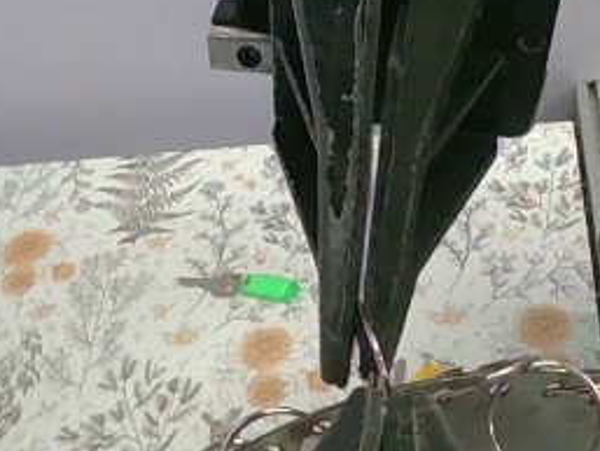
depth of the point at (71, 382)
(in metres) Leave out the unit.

0.687

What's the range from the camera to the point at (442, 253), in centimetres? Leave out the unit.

70.5

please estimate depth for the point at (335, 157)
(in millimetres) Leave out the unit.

156

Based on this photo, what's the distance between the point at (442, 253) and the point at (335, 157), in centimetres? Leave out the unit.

56.0

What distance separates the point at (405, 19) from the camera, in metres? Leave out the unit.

0.157

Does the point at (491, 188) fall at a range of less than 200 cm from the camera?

Yes

